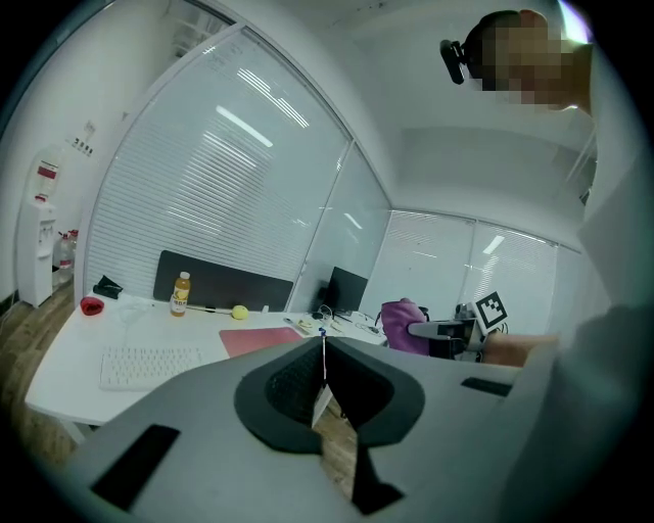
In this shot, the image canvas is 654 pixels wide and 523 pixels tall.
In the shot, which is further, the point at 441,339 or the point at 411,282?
the point at 411,282

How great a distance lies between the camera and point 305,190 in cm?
98.9

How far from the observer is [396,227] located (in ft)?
6.71

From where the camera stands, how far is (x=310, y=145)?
909 millimetres

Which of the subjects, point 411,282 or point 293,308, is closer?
point 293,308

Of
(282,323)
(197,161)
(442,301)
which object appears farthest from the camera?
(442,301)

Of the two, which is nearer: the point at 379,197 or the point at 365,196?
the point at 365,196

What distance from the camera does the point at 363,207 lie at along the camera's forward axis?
1559mm

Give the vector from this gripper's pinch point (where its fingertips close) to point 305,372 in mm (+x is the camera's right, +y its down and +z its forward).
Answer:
(-19, 12, -29)

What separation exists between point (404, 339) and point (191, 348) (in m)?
0.60

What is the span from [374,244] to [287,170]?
1453mm

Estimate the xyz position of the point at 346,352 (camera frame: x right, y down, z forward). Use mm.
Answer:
(13, 52, 81)

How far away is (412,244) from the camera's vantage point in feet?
6.15

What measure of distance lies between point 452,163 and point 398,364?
288.5cm

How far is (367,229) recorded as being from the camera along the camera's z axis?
1.73 metres

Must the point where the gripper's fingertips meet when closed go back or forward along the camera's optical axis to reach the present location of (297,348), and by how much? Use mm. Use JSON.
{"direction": "back", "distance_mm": 23}

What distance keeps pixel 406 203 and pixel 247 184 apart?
208.0cm

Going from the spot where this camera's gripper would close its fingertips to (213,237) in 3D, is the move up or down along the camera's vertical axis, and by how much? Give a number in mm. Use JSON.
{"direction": "up", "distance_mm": 178}

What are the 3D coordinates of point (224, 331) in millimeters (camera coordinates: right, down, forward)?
(-444, 306, 585)

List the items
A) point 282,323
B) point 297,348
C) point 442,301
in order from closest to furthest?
point 297,348, point 282,323, point 442,301

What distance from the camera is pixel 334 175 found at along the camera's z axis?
45.25 inches

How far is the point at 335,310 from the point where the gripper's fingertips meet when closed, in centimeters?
127.6

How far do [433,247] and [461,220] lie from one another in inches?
21.03

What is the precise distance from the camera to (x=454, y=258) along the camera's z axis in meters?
1.53

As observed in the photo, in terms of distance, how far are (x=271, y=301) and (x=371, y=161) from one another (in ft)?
5.36

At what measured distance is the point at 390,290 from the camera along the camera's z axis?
1900 millimetres

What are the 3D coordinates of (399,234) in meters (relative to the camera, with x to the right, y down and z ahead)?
(1.045, -0.399, 2.008)
